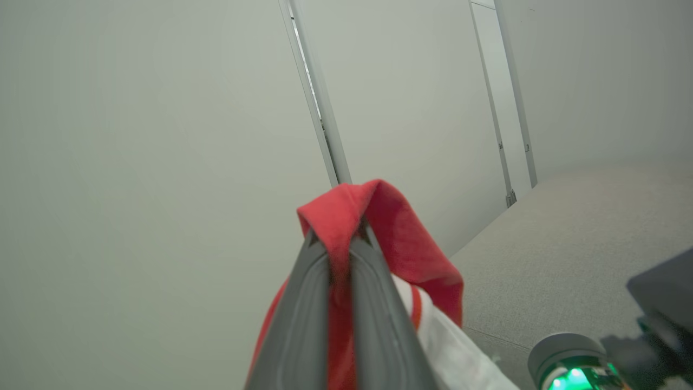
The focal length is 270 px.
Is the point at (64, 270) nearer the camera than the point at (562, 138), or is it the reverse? Of the point at (64, 270) and the point at (562, 138), the shallower in depth is the point at (64, 270).
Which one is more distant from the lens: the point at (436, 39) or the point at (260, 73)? Seen from the camera, of the point at (436, 39) and the point at (260, 73) the further one is the point at (436, 39).
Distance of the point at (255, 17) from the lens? From where the picture was taken, the point at (255, 17) is about 645 mm away.
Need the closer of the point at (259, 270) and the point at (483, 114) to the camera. Of the point at (483, 114) and the point at (259, 270), the one nearer the lens is the point at (259, 270).
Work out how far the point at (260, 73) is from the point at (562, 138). The segment joining the point at (260, 73) and the point at (562, 138) has a length of 1241 mm.
